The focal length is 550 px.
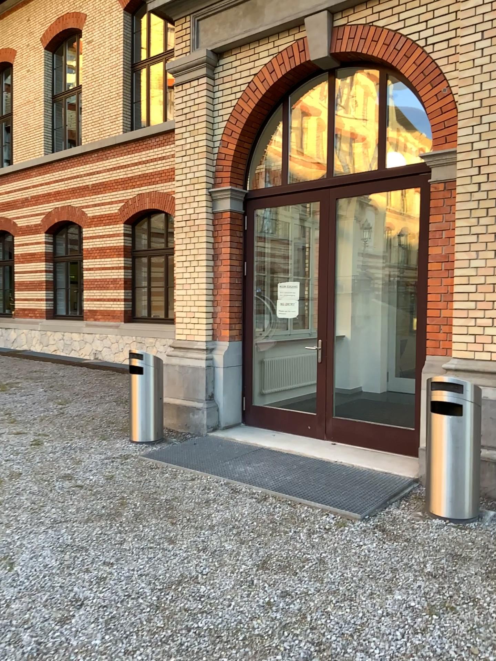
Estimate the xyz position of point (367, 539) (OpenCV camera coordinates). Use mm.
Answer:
(790, 1426, 3607)

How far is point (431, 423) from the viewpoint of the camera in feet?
13.1

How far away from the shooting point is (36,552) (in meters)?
3.41

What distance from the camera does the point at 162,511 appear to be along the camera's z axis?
4.05 m

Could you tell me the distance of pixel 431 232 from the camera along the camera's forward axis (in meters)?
4.91

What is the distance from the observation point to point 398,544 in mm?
3539

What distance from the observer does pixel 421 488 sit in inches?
174

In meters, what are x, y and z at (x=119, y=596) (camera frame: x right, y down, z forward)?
(-0.69, 1.47, 2.95)

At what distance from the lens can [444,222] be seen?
15.8 ft

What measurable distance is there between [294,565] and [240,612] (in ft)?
1.85

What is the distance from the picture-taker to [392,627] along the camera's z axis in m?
2.69

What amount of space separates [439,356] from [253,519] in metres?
2.18

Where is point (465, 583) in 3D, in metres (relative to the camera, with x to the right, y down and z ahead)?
(1.22, 1.46, 3.08)

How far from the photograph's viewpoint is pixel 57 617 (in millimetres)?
2762
